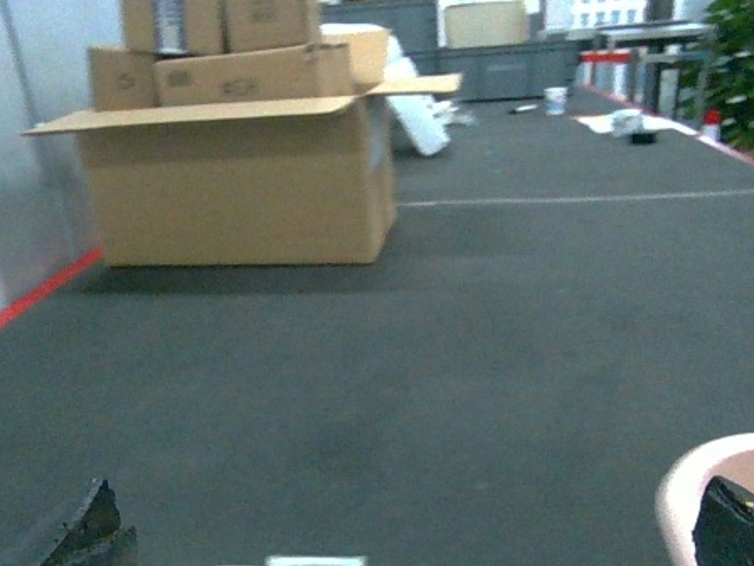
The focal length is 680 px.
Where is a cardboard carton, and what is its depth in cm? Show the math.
Pixel: (165, 17)
Opposite edges: (122, 17), (221, 17)
Size in pixels = 221 − 122 = 99 px
Real size ≈ 14.8 cm
Depth = focal length × real size / size in pixels = 680 × 14.8 / 99 = 101.7 cm
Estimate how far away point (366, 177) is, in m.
1.001
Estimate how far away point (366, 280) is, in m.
0.998
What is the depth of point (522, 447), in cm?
58.9
